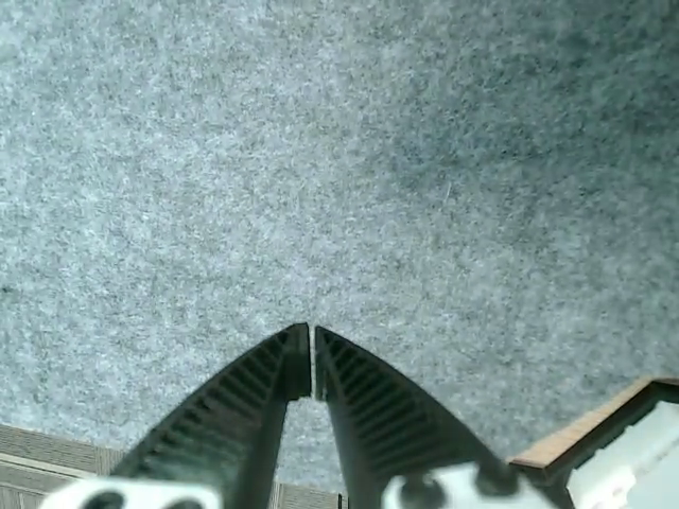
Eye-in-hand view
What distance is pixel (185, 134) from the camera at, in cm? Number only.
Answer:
18.4
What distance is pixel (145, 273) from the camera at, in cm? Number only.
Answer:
20.5
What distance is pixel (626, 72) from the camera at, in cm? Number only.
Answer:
15.7
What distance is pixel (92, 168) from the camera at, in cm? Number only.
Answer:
19.3
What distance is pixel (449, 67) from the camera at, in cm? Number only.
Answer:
16.3
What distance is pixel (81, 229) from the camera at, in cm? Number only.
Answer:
20.3
